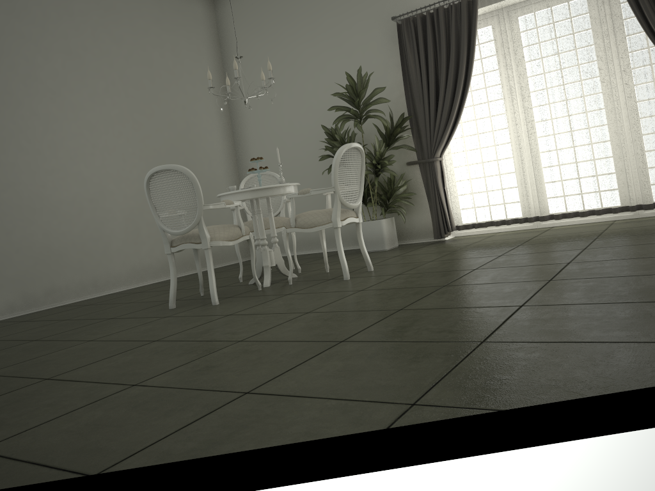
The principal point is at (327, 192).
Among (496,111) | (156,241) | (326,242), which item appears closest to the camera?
(496,111)

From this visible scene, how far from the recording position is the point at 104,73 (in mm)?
6572

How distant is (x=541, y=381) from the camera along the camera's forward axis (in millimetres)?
1595

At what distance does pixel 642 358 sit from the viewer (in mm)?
1652

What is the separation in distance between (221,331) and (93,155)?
4.00 metres

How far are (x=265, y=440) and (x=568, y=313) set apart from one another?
1.43 metres

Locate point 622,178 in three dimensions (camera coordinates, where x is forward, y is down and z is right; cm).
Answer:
(557, -14, 290)

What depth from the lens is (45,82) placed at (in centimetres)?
594

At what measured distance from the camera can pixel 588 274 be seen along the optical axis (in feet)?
10.1

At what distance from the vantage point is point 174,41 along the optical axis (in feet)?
24.8

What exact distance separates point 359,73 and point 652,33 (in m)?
2.86

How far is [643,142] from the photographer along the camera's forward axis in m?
5.37

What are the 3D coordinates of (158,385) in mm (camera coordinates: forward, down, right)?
(2164, 740, -648)

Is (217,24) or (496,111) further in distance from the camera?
(217,24)

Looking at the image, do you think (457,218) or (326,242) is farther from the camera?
(326,242)

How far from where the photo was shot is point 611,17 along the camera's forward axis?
5526 mm

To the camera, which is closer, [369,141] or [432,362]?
[432,362]

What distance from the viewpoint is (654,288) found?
2.54m

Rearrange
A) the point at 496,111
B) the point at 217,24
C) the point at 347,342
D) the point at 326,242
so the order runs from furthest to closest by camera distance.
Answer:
the point at 217,24, the point at 326,242, the point at 496,111, the point at 347,342

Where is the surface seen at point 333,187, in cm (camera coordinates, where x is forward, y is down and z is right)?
(437, -4, 5)

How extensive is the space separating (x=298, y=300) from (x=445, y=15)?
13.1 ft

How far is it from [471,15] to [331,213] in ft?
10.0

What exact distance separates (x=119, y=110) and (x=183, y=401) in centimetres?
542
